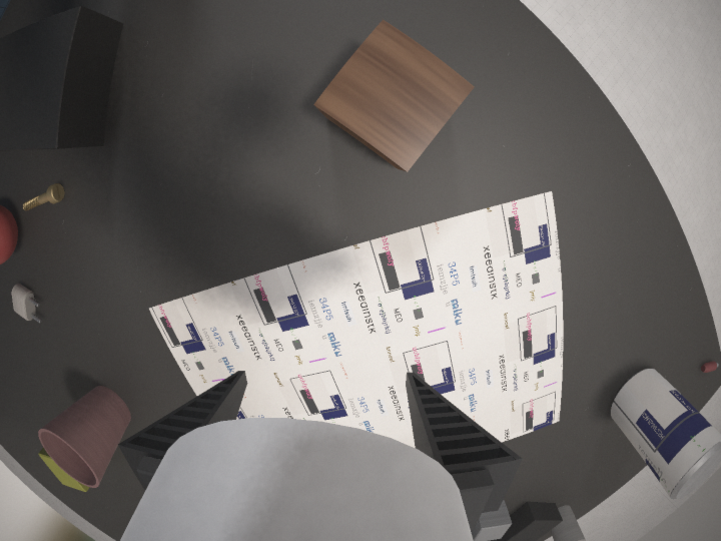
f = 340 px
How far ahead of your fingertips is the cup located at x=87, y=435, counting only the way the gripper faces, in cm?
The cup located at x=87, y=435 is 4.2 cm ahead.
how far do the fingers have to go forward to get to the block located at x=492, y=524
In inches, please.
That'd be 2.5 in.
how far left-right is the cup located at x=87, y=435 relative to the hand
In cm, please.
Roughly 21.5 cm left for the cup located at x=87, y=435.
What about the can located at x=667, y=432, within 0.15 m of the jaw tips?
nope
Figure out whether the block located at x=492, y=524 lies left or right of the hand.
Looks like right.
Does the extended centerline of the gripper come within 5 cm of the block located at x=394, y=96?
nope
